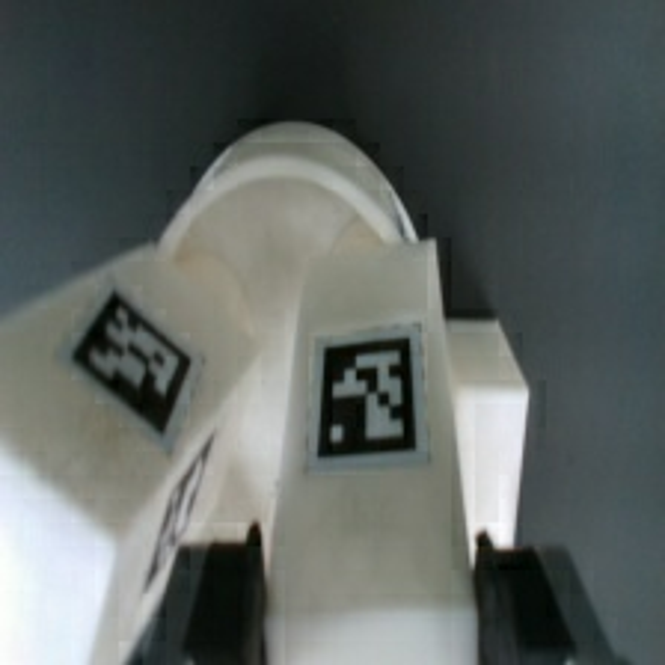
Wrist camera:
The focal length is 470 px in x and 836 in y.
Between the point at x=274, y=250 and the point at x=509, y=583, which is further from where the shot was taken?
The point at x=274, y=250
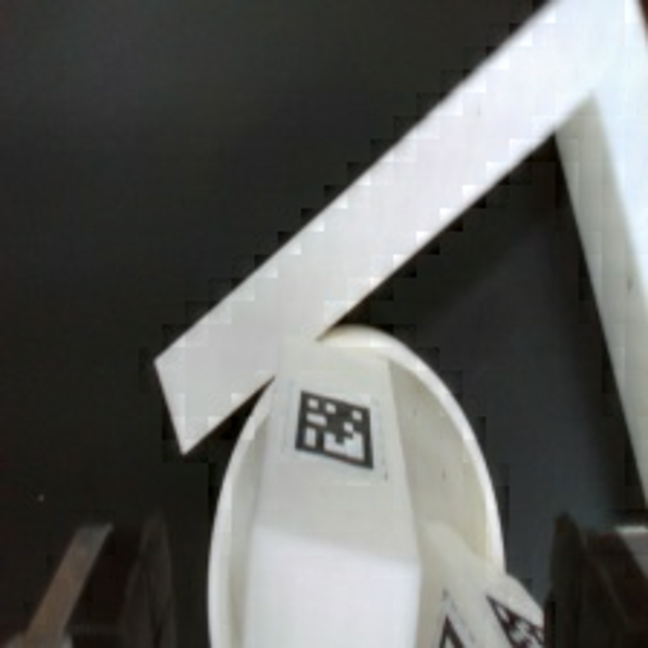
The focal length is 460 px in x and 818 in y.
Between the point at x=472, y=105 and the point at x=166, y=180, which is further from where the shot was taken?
The point at x=166, y=180
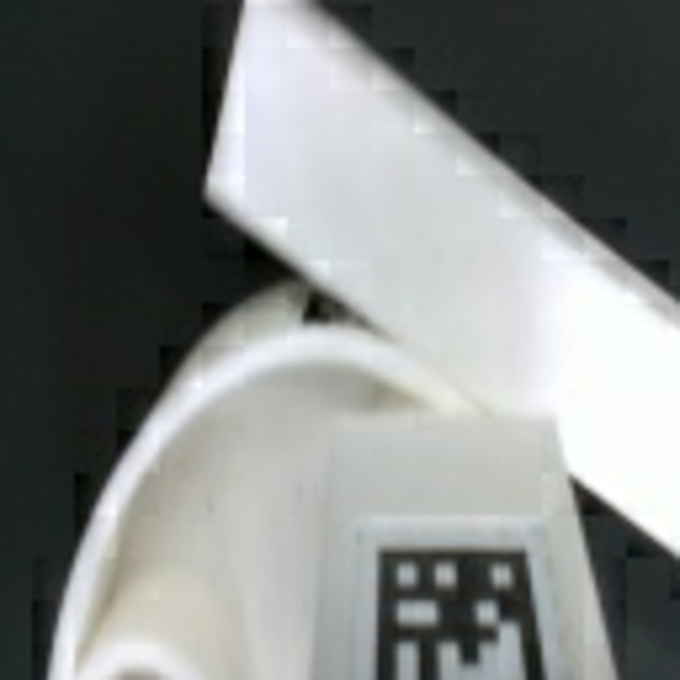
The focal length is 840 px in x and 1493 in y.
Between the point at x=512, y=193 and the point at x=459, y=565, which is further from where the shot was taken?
The point at x=512, y=193
